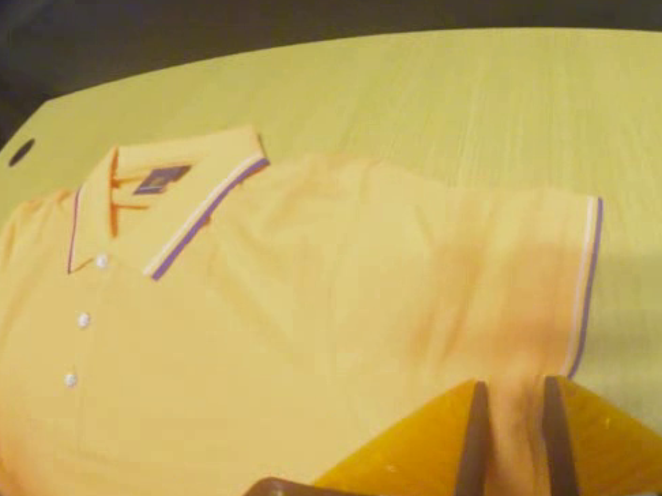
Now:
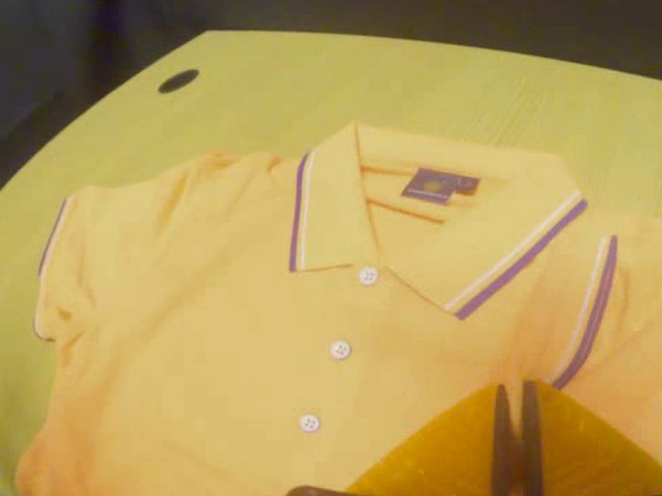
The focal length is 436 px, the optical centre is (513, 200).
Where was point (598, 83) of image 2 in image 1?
[319, 54]
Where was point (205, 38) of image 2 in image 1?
[42, 108]
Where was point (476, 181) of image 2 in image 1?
[187, 168]
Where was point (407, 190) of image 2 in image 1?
[139, 189]
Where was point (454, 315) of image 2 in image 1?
[151, 277]
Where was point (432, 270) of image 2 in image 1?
[137, 246]
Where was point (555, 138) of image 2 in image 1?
[259, 113]
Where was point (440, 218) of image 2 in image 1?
[151, 204]
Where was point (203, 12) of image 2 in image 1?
[39, 84]
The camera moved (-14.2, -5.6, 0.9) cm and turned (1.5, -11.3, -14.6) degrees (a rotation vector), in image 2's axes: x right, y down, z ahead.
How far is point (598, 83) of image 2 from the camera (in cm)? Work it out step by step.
Same point in image 1: (319, 54)
Lens distortion: too large to triangulate
Depth ≈ 38.0 cm
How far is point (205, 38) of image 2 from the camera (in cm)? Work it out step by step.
Same point in image 1: (42, 108)
Lens distortion: too large to triangulate
Depth ≈ 51.7 cm
